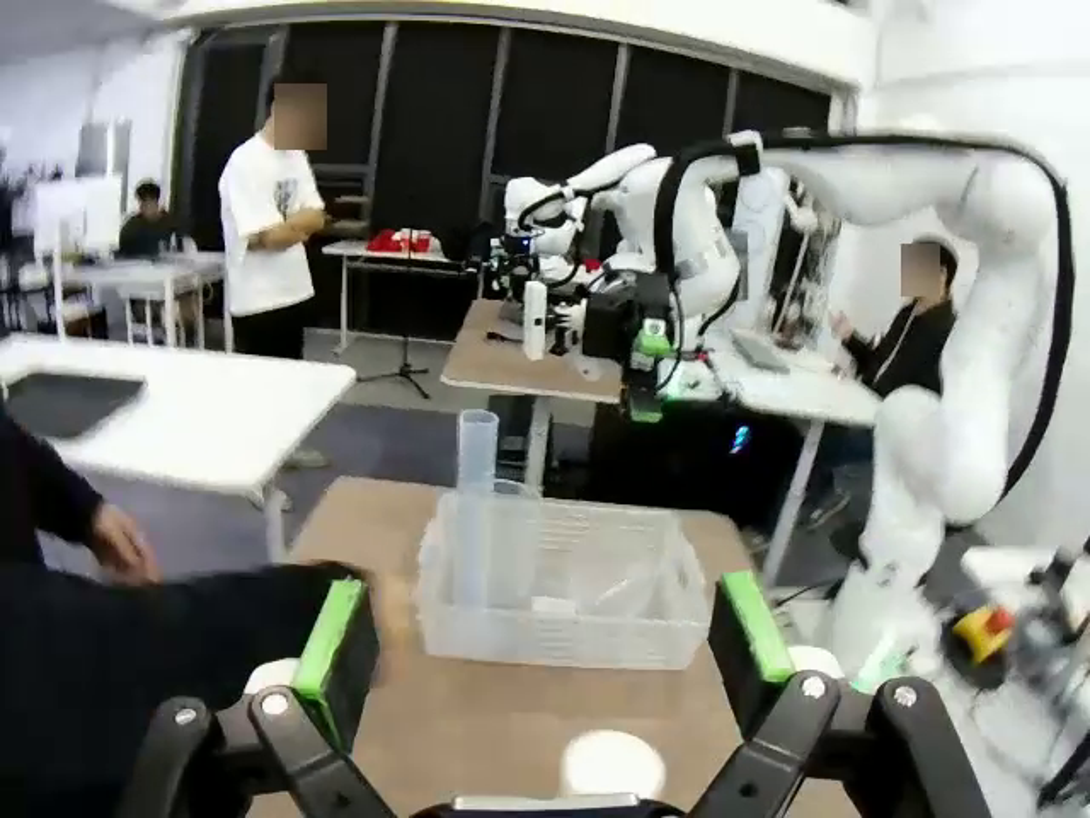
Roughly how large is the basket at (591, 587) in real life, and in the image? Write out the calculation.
Real size ≈ 28.7 cm
Opposite edges: (419, 573), (704, 592)
Size in pixels = √((704 − 419)² + (592 − 573)²) = 286 px
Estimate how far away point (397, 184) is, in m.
4.566
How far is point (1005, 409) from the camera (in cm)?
58.8
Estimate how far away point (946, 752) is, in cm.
7.7
